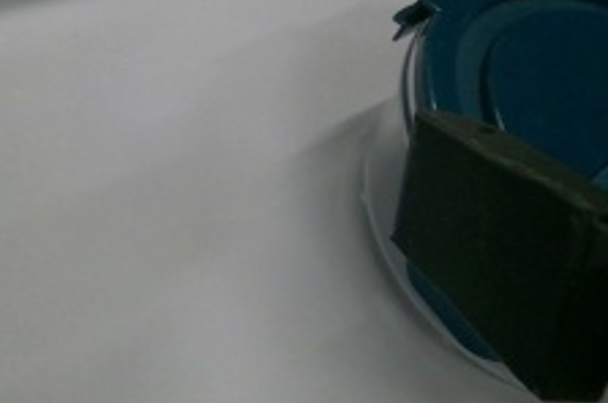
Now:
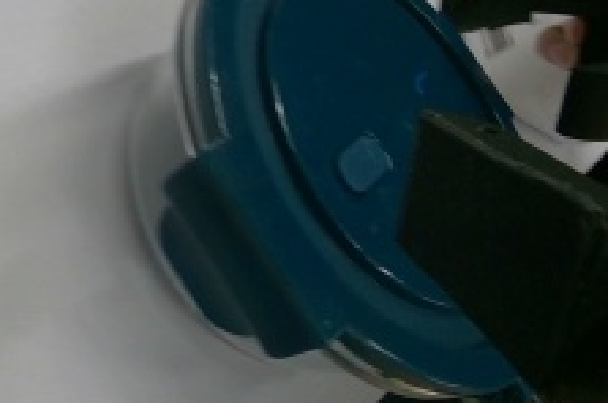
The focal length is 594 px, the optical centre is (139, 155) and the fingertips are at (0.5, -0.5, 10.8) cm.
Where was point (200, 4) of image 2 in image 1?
[416, 58]
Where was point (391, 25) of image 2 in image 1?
out of view
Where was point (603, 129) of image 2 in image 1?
out of view
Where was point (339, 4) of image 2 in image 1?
[567, 37]
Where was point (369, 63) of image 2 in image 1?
out of view
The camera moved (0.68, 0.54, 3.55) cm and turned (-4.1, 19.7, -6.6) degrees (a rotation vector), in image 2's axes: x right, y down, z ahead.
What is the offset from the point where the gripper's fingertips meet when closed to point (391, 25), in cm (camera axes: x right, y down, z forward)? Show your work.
In image 1: out of view, so can't triangulate
Depth ≈ 19.9 cm
Right of the camera = (x − centre x) × depth ÷ focal length = (391 − 139) × 19.9 ÷ 594 = 8.4 cm
Down from the camera = (y − centre y) × depth ÷ focal length = (25 − 155) × 19.9 ÷ 594 = -4.4 cm
From the fingertips = (right, down, depth) − fingertips = (8.4, -4.4, 19.9) − (0.5, -0.5, 10.8) = (7.9, -3.9, 9.1) cm
Would the fingertips close on that exact spot? no
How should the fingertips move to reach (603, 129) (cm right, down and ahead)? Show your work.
In image 1: out of view, so can't triangulate
Depth ≈ 17.7 cm
Right of the camera ≈ 14.0 cm
Down from the camera ≈ -0.8 cm
From the fingertips = (right, down, depth) − fingertips = (14.0, -0.8, 17.7) − (0.5, -0.5, 10.8) = (13.5, -0.3, 6.9) cm
Would the fingertips close on that exact spot? no
